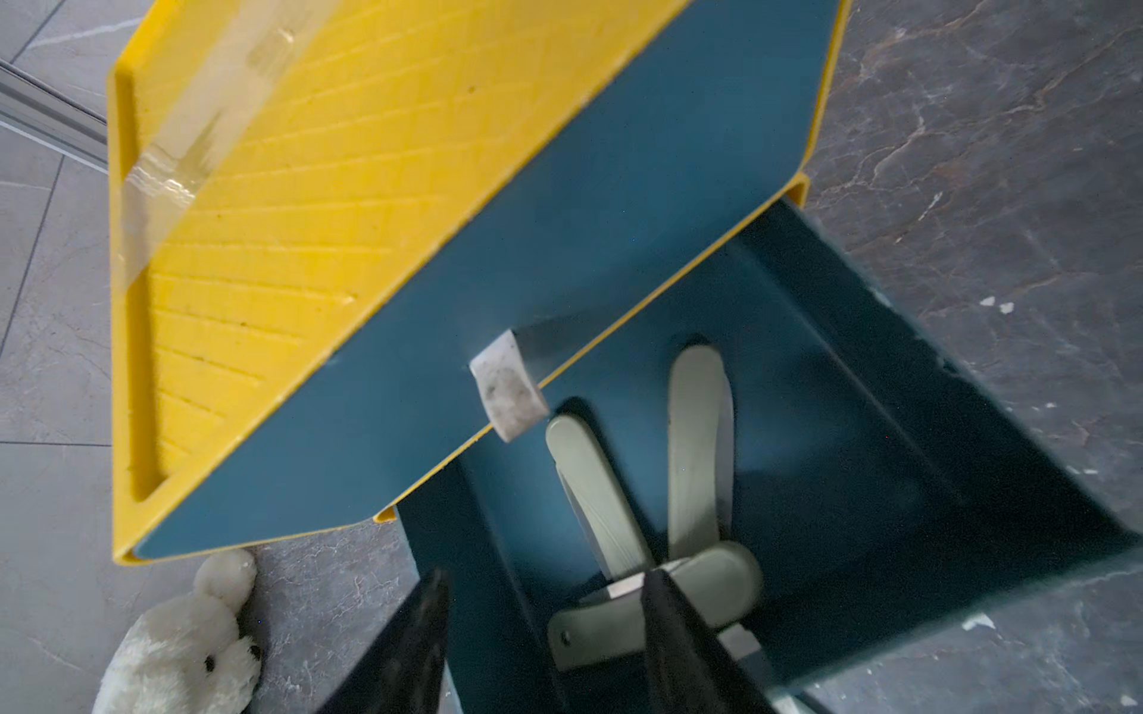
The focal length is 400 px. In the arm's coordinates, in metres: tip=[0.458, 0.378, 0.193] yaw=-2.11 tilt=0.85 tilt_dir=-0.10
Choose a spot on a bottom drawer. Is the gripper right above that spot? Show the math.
Bottom drawer: at (906, 509)
Going straight down, the gripper lands at: (640, 542)
Error right in the image ~ 0.095 m
Error up in the image ~ 0.015 m
Image right, in the arm's axes = (cos(yaw), sin(yaw)) = (cos(-2.11), sin(-2.11)) = (-0.513, -0.858)
Image up, in the arm's axes = (-sin(yaw), cos(yaw)) = (0.858, -0.513)
Move = error right * image right + error up * image up = 0.095 * (-0.513, -0.858) + 0.015 * (0.858, -0.513) = (-0.036, -0.089) m
New position = tip + move = (0.458, 0.378) + (-0.036, -0.089) = (0.422, 0.289) m
Distance to move = sqrt((-0.036)**2 + (-0.089)**2) = 0.096 m
Lined up (within 0.02 m)? 0.096 >= 0.02, so no
